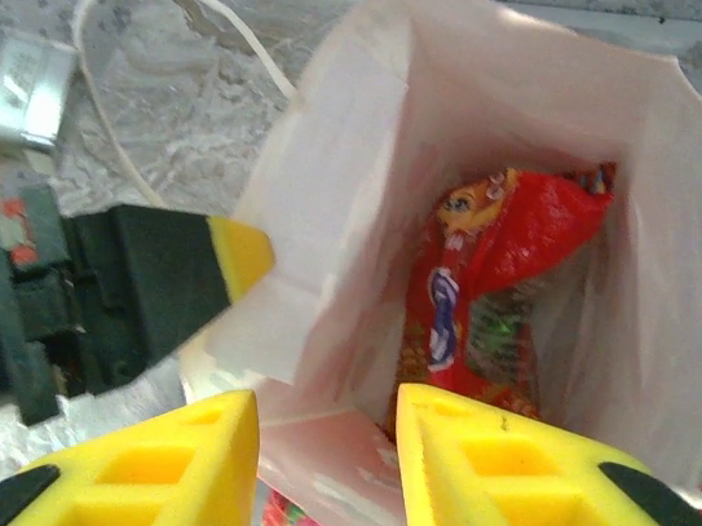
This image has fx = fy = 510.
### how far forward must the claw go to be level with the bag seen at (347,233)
13.4 cm

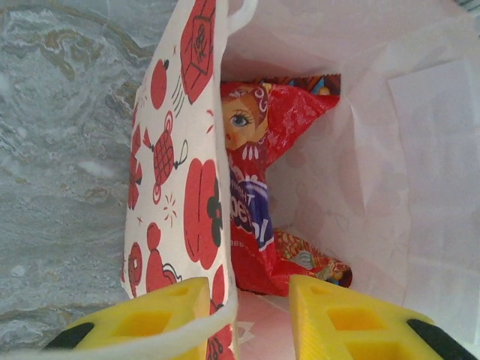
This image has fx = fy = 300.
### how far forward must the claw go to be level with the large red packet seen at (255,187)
10.5 cm

